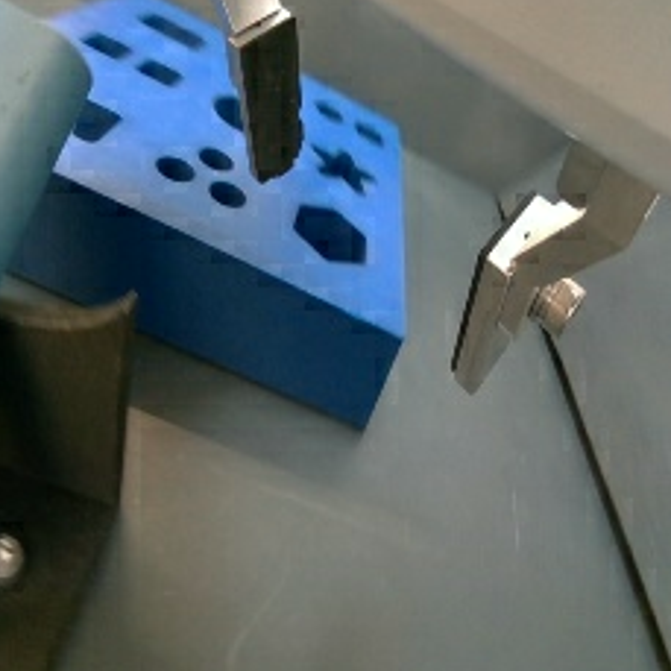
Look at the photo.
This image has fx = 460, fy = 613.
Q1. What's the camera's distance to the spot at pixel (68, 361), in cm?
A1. 13.1

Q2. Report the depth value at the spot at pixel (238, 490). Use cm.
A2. 19.1

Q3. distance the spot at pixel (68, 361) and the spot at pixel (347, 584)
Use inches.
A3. 4.7

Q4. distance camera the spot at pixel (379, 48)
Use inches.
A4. 19.0

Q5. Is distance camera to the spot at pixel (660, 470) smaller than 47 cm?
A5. Yep.

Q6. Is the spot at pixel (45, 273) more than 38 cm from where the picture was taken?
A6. Nope.

